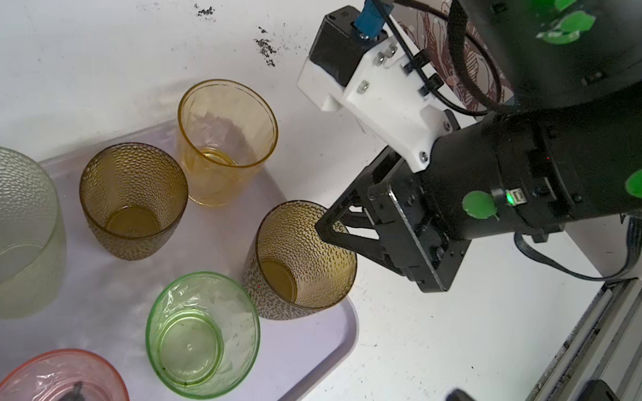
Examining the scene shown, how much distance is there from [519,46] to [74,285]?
0.312 meters

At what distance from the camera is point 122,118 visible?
1.129 feet

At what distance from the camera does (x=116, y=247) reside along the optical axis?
239 mm

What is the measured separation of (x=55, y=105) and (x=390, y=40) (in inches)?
12.36

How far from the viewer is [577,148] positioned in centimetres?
16.3

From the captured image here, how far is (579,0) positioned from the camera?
12.4 centimetres

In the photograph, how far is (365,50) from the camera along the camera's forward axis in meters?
0.197

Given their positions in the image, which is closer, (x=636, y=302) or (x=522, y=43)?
(x=522, y=43)

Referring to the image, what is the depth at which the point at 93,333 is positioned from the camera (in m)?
0.256

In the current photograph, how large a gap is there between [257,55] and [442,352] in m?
0.391

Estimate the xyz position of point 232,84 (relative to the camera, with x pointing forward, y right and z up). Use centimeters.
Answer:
(30.7, -7.9, 9.4)

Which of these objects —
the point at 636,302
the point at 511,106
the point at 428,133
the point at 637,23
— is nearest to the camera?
the point at 637,23

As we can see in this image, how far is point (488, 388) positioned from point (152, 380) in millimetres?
335

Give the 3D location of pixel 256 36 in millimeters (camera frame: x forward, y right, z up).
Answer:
(485, -91, 208)

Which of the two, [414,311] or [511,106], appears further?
[414,311]

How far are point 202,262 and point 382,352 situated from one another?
193 mm

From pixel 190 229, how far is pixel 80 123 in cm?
14.7

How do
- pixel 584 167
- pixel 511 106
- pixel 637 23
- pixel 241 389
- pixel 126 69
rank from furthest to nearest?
1. pixel 126 69
2. pixel 241 389
3. pixel 511 106
4. pixel 584 167
5. pixel 637 23

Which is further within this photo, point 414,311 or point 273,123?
point 414,311

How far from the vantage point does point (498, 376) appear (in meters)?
0.422

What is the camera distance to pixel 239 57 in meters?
0.455

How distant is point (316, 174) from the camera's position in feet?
1.404

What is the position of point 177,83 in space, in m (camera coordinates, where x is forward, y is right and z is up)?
(0.394, -0.166, 0.125)
